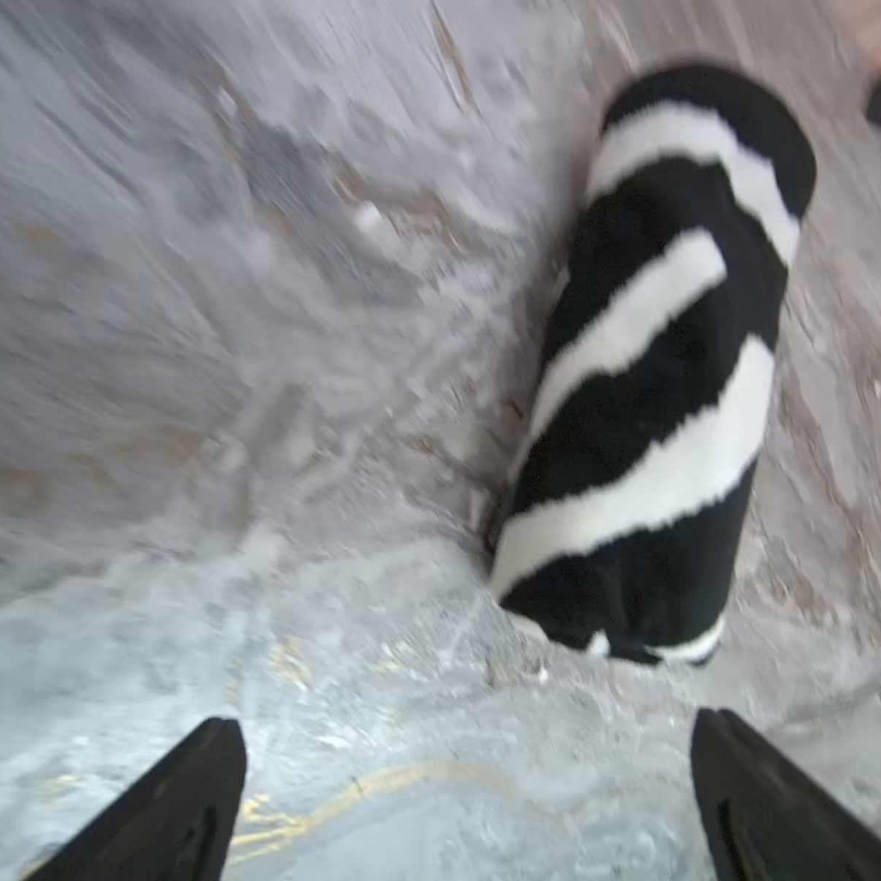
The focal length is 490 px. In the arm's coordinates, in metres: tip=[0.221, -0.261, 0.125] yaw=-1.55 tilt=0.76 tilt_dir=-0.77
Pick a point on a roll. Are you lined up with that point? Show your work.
Roll: pixel (652, 366)
Going straight down, the gripper lands at: (302, 594)
Gap right in the picture: about 0.124 m
Gap up in the picture: about 0.085 m
Picture right, in the arm's axes = (cos(yaw), sin(yaw)) = (cos(-1.55), sin(-1.55)) = (0.021, -1.000)
Picture up, in the arm's axes = (-sin(yaw), cos(yaw)) = (1.000, 0.021)
Move = gap right * picture right + gap up * picture up = 0.124 * (0.021, -1.000) + 0.085 * (1.000, 0.021) = (0.088, -0.122) m
New position = tip + move = (0.221, -0.261) + (0.088, -0.122) = (0.309, -0.383) m
Length of the move = sqrt(0.088^2 + (-0.122)^2) = 0.150 m
Lined up (within 0.02 m)? 0.150 >= 0.02, so no
